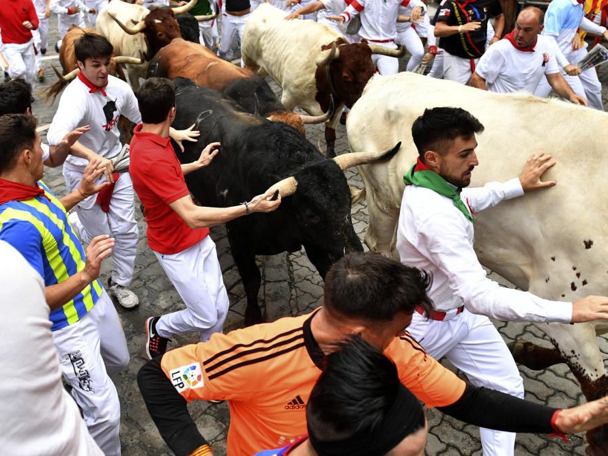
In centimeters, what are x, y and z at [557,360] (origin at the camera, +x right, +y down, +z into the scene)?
(190, 100, 434)

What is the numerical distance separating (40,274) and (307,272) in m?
3.31

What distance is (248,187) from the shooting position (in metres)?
4.80

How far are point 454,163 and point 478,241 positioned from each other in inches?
51.5

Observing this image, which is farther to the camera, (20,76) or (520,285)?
(20,76)

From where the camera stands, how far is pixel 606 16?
8934 mm

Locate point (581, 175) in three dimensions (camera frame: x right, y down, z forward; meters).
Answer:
(1.78, -0.34, 3.71)

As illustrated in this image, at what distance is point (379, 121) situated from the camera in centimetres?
518

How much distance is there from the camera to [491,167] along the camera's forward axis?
13.6 ft

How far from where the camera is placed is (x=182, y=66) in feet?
25.2

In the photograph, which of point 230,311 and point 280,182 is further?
point 230,311

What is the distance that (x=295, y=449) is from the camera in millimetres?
1738

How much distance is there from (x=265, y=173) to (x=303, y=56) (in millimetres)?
4456

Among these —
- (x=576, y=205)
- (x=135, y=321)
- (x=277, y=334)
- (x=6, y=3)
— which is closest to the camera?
(x=277, y=334)

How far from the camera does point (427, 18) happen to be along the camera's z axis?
32.7 feet

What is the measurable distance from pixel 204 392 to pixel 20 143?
1903 millimetres

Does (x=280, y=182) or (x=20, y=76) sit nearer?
(x=280, y=182)

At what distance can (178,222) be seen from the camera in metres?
4.21

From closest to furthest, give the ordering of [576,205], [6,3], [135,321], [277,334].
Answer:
[277,334], [576,205], [135,321], [6,3]

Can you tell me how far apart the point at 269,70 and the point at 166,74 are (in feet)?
7.30

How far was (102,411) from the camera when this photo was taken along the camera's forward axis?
11.3 feet

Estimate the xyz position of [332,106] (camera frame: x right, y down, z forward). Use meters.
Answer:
(0.34, -1.42, 6.86)

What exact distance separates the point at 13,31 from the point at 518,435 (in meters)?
10.4
